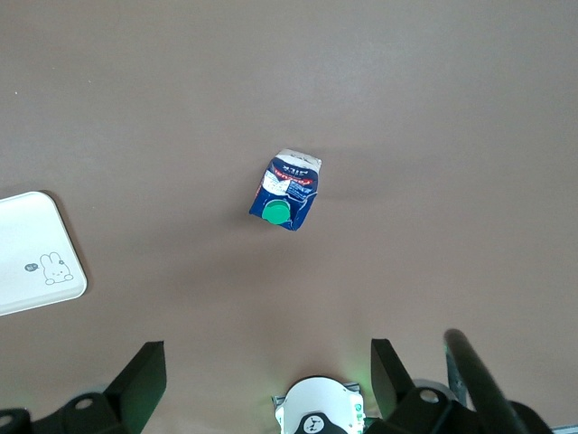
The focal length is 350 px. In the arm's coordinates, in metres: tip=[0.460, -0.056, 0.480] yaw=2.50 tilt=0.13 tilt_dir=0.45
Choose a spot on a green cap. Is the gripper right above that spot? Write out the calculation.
Green cap: pixel (275, 212)
Spot straight below the gripper: (294, 211)
Error right in the image ~ -0.023 m
Error up in the image ~ -0.001 m
Image right, in the arm's axes = (cos(yaw), sin(yaw)) = (cos(2.50), sin(2.50)) = (-0.801, 0.598)
Image up, in the arm's axes = (-sin(yaw), cos(yaw)) = (-0.598, -0.801)
Move = error right * image right + error up * image up = -0.023 * (-0.801, 0.598) + (-0.001) * (-0.598, -0.801) = (0.019, -0.013) m
Target = tip + move = (0.460, -0.056) + (0.019, -0.013) = (0.479, -0.069) m
Distance to move = sqrt(0.019**2 + (-0.013)**2) = 0.023 m
Lined up (within 0.02 m)? 0.023 >= 0.02, so no
